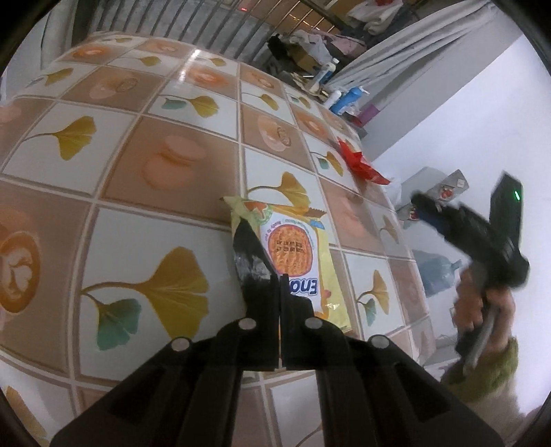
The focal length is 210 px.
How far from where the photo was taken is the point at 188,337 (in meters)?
0.092

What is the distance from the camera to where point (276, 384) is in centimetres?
10.2

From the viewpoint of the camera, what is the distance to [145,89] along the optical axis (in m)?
0.156

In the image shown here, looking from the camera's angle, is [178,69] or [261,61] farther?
[261,61]

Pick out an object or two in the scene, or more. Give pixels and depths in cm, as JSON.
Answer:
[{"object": "counter", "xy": [138, 179], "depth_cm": 11.5}, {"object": "yellow snack packet", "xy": [296, 248], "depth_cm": 14.8}]

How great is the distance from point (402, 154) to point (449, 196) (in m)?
0.465

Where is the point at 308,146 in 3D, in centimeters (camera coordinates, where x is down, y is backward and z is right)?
(-12.2, -28.3, 4.7)

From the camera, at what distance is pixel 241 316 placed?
0.377 feet

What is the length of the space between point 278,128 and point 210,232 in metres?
0.193

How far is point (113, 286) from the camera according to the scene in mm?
80

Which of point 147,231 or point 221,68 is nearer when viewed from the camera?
point 147,231

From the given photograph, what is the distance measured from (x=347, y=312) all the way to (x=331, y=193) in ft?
0.468

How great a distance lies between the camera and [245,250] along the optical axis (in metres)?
0.126

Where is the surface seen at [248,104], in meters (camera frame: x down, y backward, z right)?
(-0.174, -0.252, -0.036)

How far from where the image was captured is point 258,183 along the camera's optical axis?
0.180m

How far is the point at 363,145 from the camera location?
1281mm

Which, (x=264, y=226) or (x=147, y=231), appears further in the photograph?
(x=264, y=226)

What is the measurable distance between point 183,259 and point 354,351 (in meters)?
0.098
